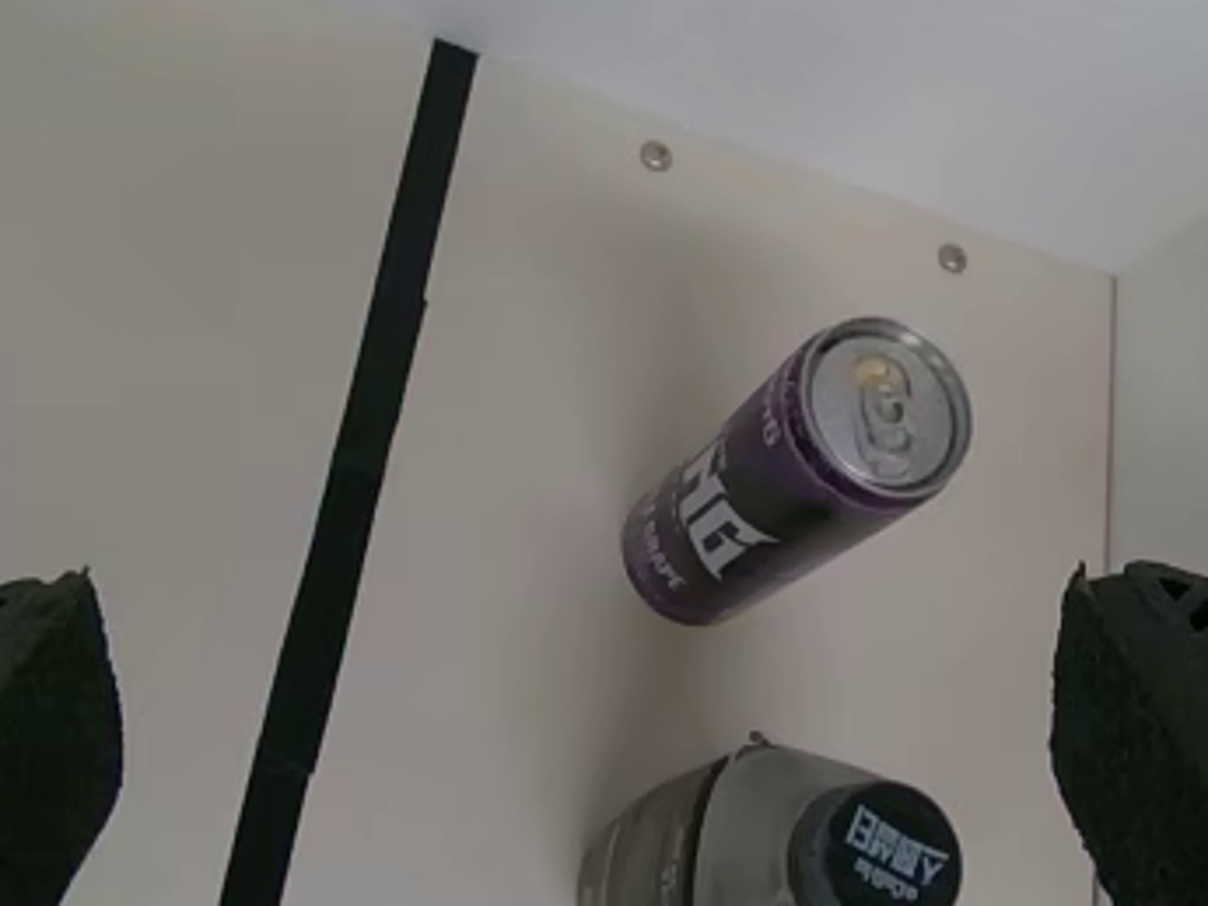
Looking at the gripper camera image, is the purple can seen at [849, 435] narrower than 2cm?
Answer: Nope
If the robot picked up the purple can seen at [849, 435], which way would it have to carry it in the image to reach the black-capped bottle seen at [779, 872], down or up?
Answer: Down
